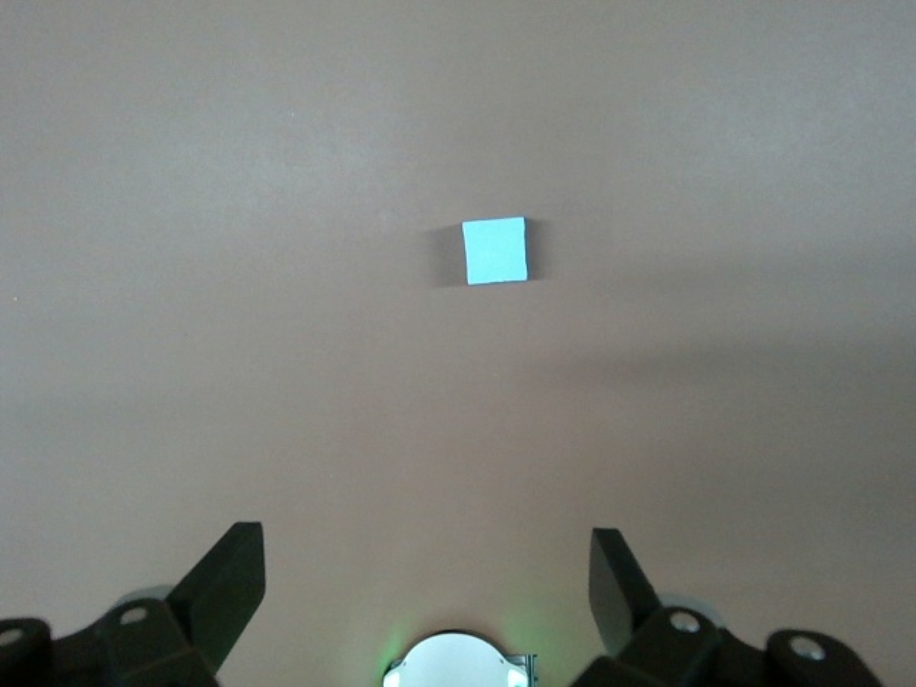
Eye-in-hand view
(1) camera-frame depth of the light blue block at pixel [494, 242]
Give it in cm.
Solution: 54.6 cm
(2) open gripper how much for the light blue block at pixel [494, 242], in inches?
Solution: 2.3 in
